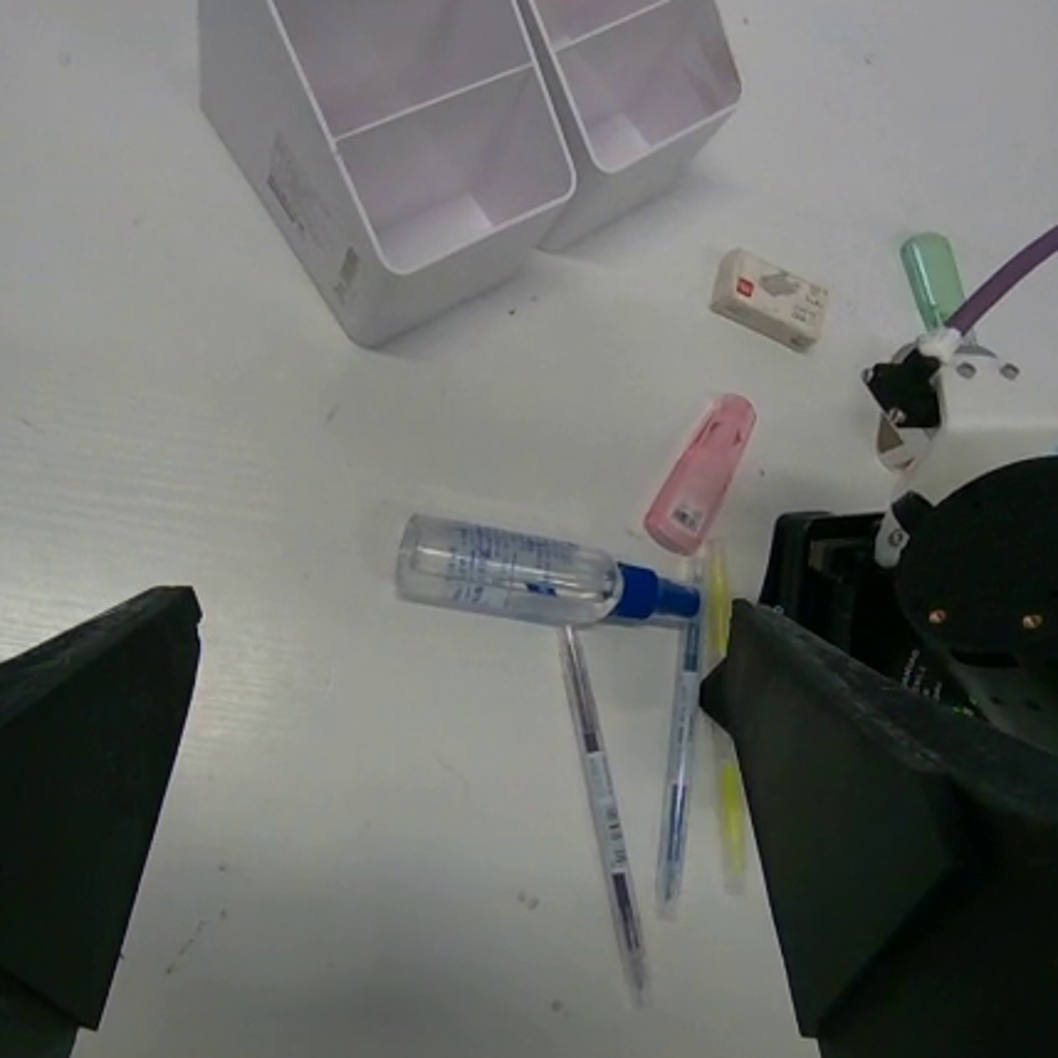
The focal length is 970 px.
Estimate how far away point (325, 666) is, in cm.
38.1
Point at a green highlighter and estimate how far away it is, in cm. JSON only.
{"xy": [925, 253], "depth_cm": 52.3}
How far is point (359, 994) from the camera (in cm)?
35.4
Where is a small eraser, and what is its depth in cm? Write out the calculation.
Location: (760, 295)
Endpoints: (719, 276), (824, 326)
Span in pixels = sqrt((824 - 719)^2 + (326 - 276)^2) = 116 px
Actual span ≈ 5.9 cm
Depth = focal length * actual span / span in pixels = 970 * 5.9 / 116 = 49.3 cm
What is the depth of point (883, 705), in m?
0.10
